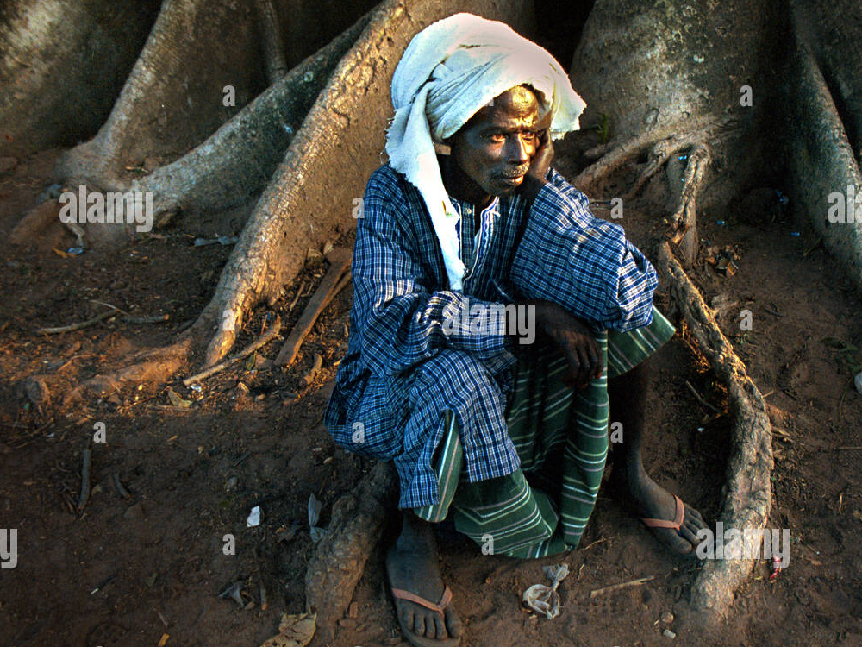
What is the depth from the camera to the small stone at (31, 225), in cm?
444.5
